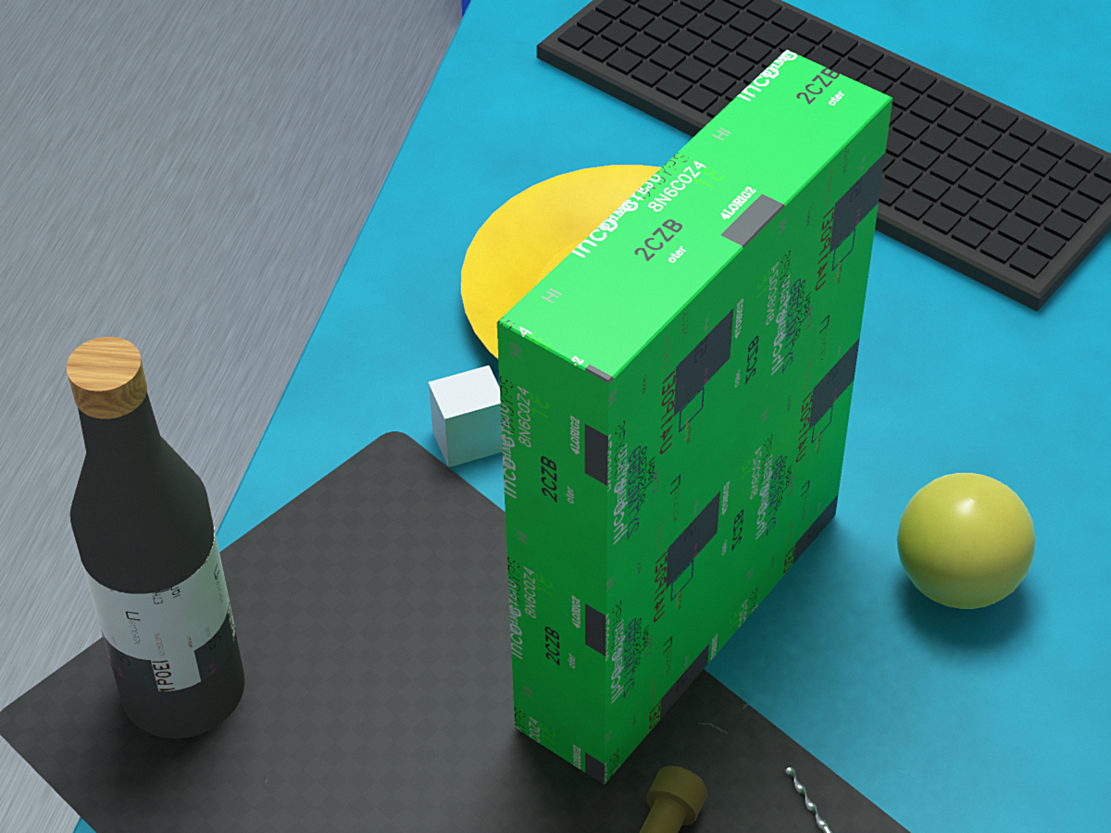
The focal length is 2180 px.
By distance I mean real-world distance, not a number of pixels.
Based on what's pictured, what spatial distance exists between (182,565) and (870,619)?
34.6 centimetres

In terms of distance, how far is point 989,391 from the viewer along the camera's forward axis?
46.49 inches

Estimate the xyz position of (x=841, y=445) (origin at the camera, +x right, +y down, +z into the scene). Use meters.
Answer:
(0.141, 0.014, 1.077)

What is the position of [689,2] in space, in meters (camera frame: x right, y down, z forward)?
(0.084, -0.261, 1.377)

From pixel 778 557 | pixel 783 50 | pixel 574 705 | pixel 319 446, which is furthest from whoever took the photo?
pixel 783 50

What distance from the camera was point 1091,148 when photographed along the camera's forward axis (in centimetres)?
128.8

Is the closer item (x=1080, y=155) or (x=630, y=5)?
(x=1080, y=155)

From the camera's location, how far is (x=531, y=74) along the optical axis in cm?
135.9

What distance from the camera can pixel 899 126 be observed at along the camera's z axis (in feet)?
4.258

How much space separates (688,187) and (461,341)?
35.1 cm

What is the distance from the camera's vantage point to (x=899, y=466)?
1.146m

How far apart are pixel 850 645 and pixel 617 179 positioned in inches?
13.35

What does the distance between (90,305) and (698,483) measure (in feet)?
5.113

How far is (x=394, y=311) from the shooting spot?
1225 mm

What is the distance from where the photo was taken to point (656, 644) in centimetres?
98.9

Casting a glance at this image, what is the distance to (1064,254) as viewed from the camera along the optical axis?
1.229 meters

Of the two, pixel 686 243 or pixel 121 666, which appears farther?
pixel 121 666
